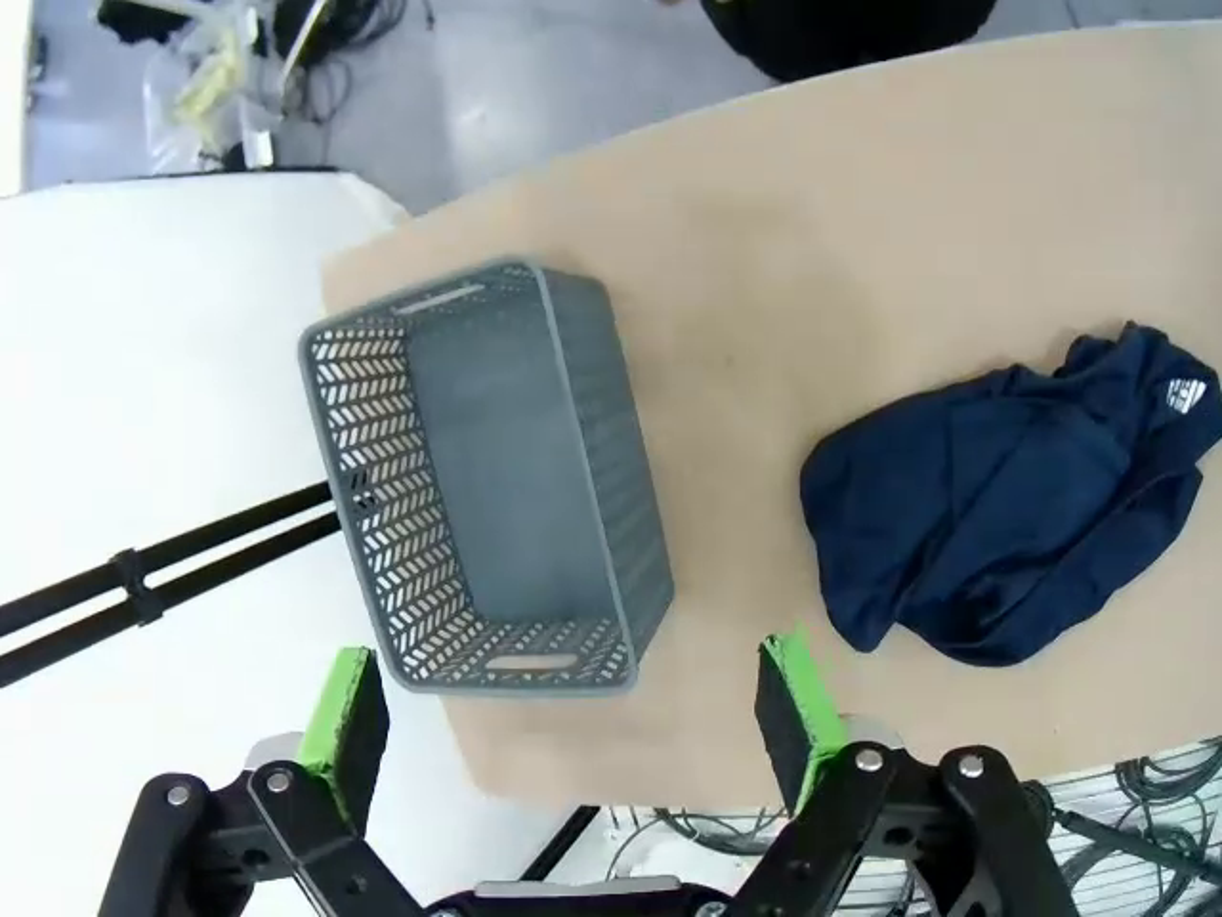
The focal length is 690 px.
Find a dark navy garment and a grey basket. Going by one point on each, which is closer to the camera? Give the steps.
Dark navy garment: pixel (982, 511), depth ≈ 41.8 cm
Grey basket: pixel (478, 425), depth ≈ 59.8 cm
Compare the depths: 41.8 < 59.8
Closer to the camera: dark navy garment
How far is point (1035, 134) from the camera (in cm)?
38.6
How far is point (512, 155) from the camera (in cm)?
147.4
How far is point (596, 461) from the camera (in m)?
0.452
